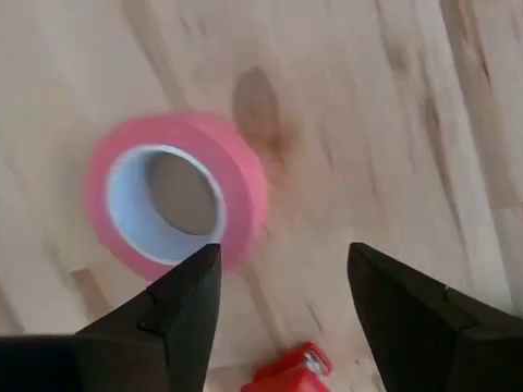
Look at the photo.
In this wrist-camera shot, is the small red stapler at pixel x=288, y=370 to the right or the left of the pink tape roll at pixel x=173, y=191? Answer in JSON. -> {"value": "right"}
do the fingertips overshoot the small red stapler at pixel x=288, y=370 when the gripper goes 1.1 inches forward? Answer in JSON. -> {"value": true}
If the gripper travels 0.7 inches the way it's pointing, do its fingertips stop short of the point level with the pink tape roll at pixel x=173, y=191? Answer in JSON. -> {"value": true}
